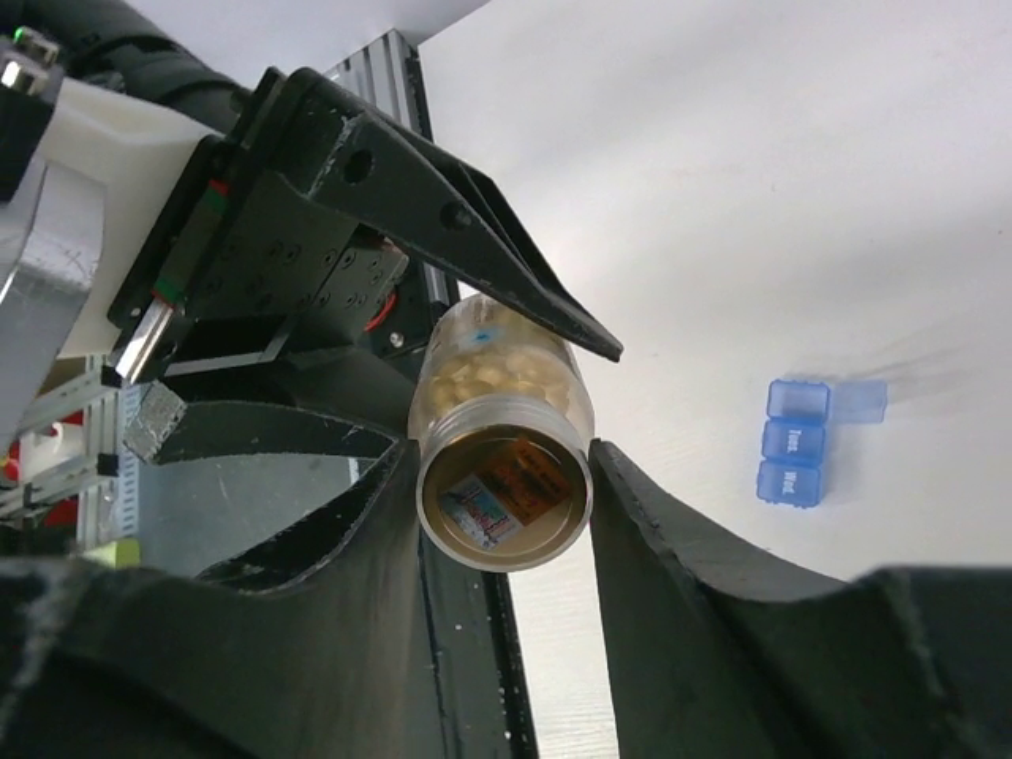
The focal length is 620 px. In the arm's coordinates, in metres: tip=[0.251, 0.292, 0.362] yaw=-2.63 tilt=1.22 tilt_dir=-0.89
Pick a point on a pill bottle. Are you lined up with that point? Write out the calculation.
Pill bottle: at (500, 422)
Where the gripper would land if lowered straight down: (508, 453)
Offset right in the picture ≈ 0.006 m
Offset up in the picture ≈ 0.004 m
Picture right, in the arm's axes = (cos(yaw), sin(yaw)) = (cos(-2.63), sin(-2.63)) = (-0.872, -0.490)
Picture up, in the arm's axes = (-sin(yaw), cos(yaw)) = (0.490, -0.872)
Move = offset right × picture right + offset up × picture up = 0.006 × (-0.872, -0.490) + 0.004 × (0.490, -0.872) = (-0.003, -0.006) m
Target = tip + move = (0.251, 0.292) + (-0.003, -0.006) = (0.248, 0.286) m
Length of the move = √((-0.003)² + (-0.006)²) = 0.007 m
Lined up (within 0.02 m)? 0.007 < 0.02, so yes
